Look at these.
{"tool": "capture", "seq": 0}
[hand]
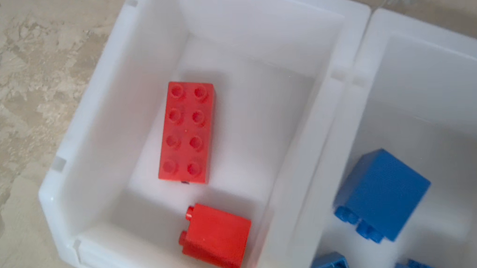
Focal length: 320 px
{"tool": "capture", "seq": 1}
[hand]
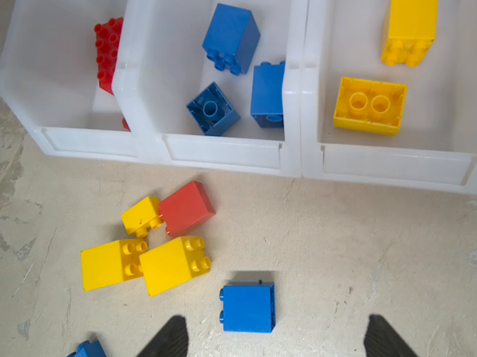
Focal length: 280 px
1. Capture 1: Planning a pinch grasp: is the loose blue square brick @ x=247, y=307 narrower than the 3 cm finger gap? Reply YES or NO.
NO
